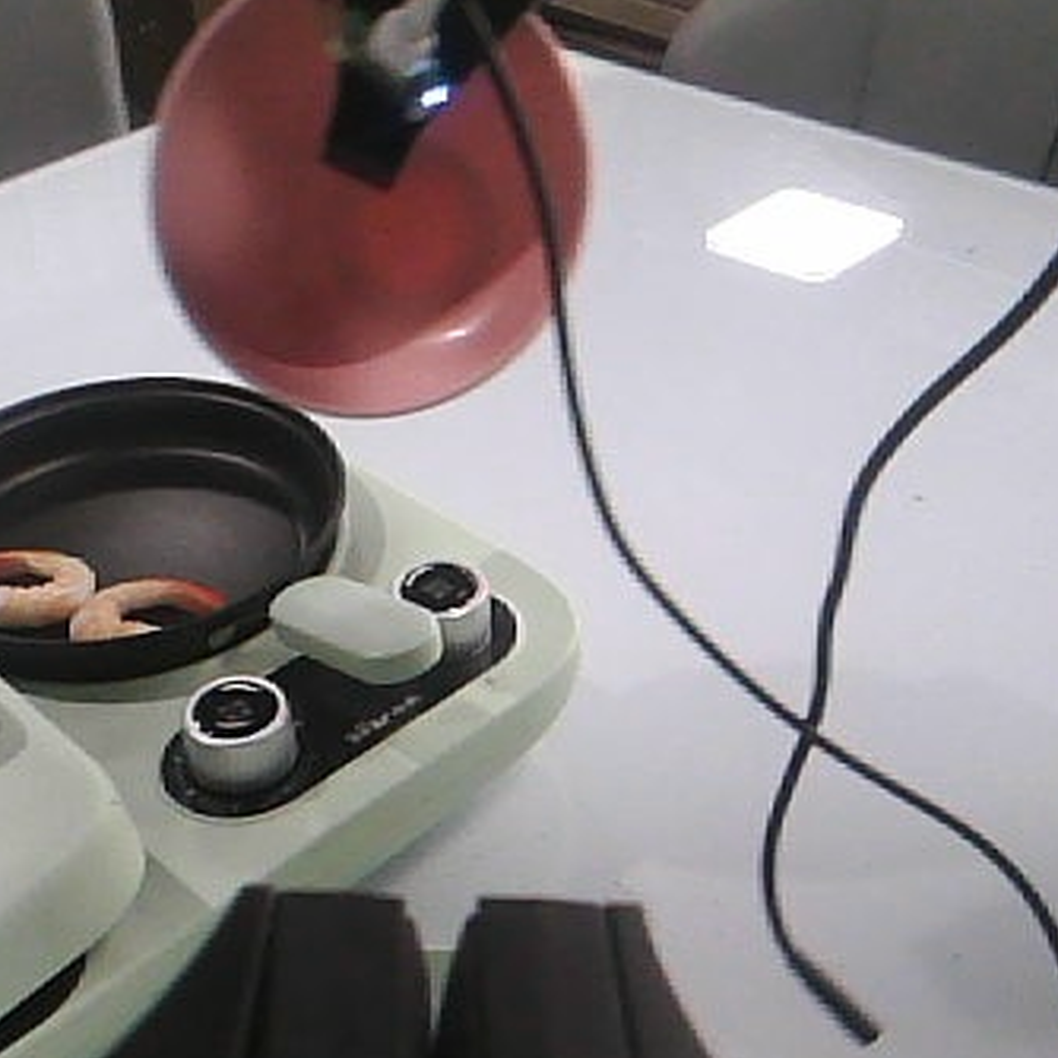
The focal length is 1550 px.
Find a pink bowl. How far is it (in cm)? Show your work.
Location: (359, 299)
Edge pixels: (163, 250), (512, 134)
Span in pixels = sqrt((512 - 163)^2 + (250 - 134)^2) = 368 px
True span: about 10.9 cm
Depth = focal length * true span / span in pixels = 1550 * 10.9 / 368 = 45.9 cm
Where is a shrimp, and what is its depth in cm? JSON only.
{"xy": [14, 606], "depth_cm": 53.7}
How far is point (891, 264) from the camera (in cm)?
83.5
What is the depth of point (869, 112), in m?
1.196
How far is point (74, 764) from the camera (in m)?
0.411
